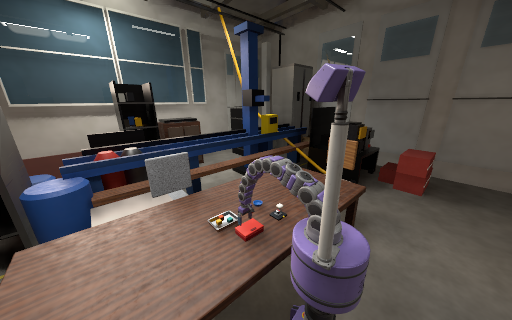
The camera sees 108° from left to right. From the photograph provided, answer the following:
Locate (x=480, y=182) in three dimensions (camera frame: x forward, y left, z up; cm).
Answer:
(377.5, -454.5, -45.6)

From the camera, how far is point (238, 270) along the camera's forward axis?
3.581 ft

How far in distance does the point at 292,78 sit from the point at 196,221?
15.393 ft

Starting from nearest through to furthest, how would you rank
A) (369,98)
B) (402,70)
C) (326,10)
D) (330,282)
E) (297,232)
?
(330,282), (297,232), (402,70), (369,98), (326,10)

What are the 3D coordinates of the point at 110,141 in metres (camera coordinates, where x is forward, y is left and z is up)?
(3.004, 2.344, 0.298)

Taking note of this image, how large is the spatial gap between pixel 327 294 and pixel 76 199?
2.566 meters

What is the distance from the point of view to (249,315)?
155.6cm

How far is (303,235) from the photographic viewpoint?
89.8cm

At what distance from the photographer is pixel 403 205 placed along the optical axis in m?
3.152

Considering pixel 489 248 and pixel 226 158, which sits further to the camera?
pixel 226 158

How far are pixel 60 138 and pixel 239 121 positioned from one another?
4.274 meters

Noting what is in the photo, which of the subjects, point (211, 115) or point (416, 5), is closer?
point (416, 5)

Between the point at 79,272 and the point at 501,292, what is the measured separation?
3402 mm

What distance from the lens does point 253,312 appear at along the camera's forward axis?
5.175 ft

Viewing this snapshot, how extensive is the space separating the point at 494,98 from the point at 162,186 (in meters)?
5.730

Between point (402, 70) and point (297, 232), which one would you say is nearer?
point (297, 232)

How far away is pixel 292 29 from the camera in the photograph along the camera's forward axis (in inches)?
243.27

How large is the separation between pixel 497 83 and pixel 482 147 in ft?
3.836

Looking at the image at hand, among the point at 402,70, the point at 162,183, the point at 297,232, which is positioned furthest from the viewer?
the point at 402,70

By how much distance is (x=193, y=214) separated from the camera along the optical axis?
164.0 cm

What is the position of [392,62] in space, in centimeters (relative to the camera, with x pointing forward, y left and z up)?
(439.3, -321.6, 229.7)

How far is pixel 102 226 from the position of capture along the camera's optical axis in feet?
4.899

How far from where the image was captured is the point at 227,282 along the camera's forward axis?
1.020 metres
